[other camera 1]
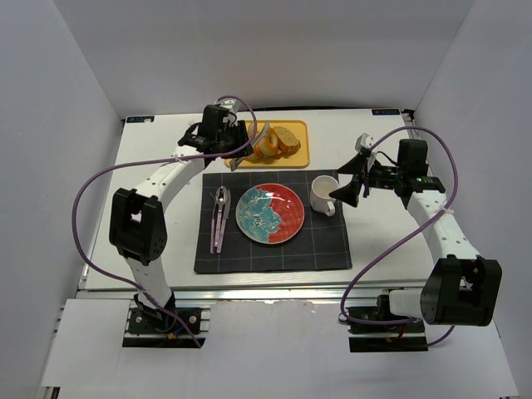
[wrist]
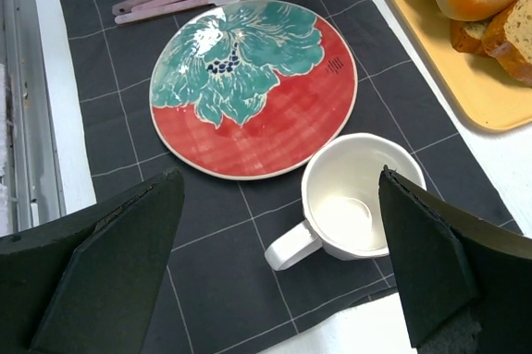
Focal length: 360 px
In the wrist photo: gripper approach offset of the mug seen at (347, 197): 58 mm
